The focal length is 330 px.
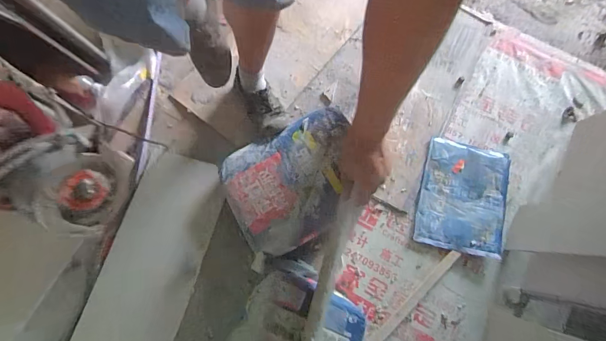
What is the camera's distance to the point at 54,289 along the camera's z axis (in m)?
0.903

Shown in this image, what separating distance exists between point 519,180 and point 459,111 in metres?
0.280

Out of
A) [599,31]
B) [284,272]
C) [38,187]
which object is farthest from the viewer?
[599,31]

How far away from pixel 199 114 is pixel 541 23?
127.7cm

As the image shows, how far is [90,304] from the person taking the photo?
0.909 m

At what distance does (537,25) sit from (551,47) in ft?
0.379

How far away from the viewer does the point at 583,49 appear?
1.126 metres

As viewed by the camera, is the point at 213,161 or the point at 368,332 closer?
the point at 368,332

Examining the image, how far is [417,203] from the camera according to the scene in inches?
37.49

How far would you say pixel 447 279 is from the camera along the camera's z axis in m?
0.873

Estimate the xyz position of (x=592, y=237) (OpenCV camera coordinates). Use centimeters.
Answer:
(75.5, 17.5, 79.5)

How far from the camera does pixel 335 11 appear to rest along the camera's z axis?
45.19 inches

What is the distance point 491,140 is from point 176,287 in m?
1.032

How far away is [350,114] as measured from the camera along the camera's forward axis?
106.2 centimetres

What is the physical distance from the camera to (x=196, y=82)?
1.077 metres

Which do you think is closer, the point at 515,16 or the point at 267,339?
the point at 267,339

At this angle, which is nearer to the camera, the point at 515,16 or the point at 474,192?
the point at 474,192

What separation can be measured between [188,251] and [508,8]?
145.0 cm

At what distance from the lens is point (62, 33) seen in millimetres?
983

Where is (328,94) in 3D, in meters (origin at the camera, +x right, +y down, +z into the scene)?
(0.085, -0.245, 1.059)

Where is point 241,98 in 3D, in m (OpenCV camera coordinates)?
(-0.188, -0.220, 1.033)

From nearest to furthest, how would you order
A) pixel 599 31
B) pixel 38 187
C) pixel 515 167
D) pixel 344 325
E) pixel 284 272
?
pixel 38 187 → pixel 344 325 → pixel 284 272 → pixel 515 167 → pixel 599 31

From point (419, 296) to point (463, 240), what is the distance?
204mm
